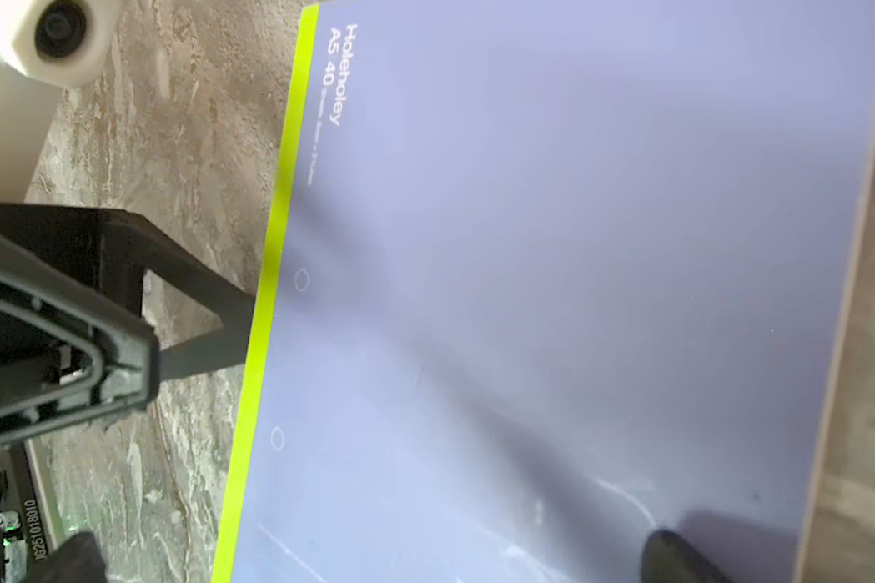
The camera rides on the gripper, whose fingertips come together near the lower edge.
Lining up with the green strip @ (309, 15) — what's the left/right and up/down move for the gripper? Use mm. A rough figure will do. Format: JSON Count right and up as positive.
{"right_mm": -27, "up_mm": 68}
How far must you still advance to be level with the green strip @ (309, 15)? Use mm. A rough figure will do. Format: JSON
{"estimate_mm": 151}
